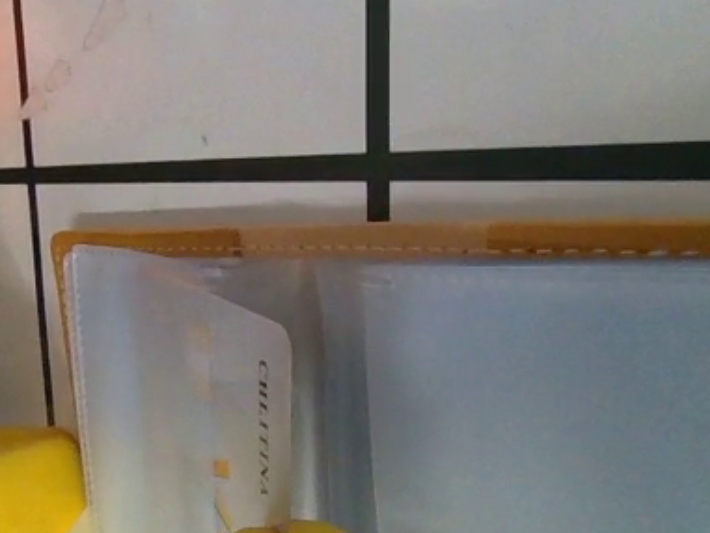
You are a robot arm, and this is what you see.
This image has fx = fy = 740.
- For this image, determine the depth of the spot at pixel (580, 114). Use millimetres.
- Around 87 mm.
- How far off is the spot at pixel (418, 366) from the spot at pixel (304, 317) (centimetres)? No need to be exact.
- Roughly 2 cm.
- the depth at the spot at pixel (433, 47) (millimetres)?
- Depth: 97 mm.
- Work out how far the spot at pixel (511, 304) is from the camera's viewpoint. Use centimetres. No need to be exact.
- The spot at pixel (511, 304) sits about 9 cm away.
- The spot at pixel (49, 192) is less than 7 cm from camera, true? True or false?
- false
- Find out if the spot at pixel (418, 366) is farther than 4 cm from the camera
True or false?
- true
